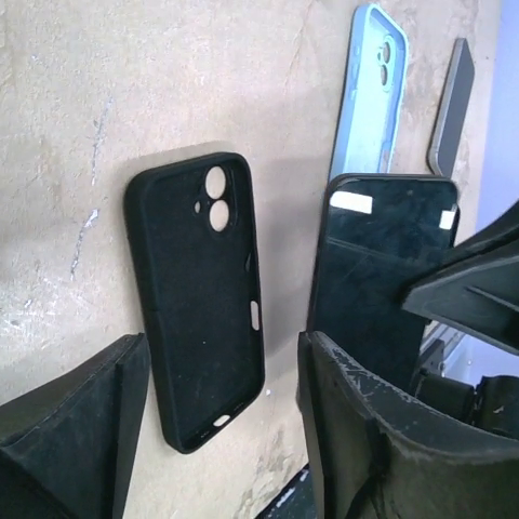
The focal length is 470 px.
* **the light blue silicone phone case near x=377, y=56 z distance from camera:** 35.2 centimetres
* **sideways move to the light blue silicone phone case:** 10.6 centimetres right
